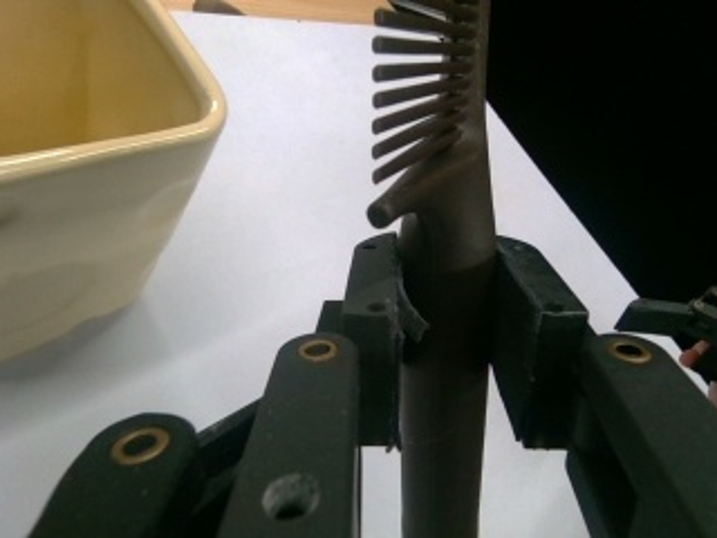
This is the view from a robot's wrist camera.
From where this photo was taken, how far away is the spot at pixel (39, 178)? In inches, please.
4.0 in
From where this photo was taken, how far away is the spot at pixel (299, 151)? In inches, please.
12.4 in
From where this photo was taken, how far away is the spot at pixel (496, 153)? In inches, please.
17.9 in
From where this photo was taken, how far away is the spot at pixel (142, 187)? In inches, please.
5.1 in
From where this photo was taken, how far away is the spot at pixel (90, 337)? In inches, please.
7.7 in
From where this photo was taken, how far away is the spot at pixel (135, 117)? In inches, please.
6.5 in
